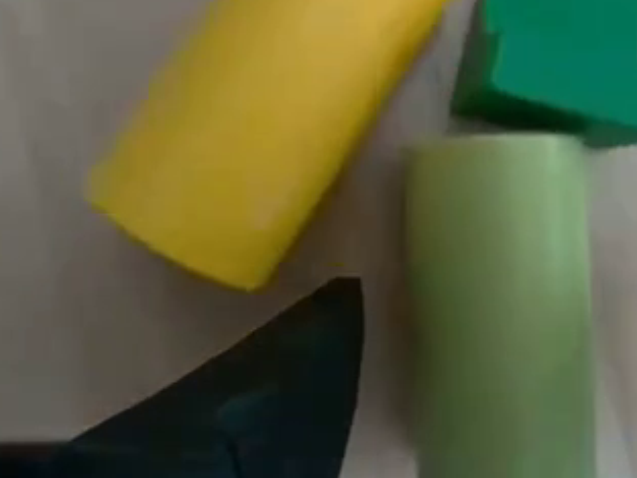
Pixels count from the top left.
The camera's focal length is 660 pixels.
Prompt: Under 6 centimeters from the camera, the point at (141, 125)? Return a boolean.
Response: false

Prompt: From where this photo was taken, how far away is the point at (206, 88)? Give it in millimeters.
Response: Looks like 94 millimeters.

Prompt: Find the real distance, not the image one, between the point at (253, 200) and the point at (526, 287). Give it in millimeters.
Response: roughly 40 millimeters

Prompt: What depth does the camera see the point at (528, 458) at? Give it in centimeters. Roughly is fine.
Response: Estimated at 9 centimeters.

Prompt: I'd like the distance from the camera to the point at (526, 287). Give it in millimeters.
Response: Maybe 92 millimeters.

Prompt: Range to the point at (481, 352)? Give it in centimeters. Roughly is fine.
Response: 10 centimeters from the camera.

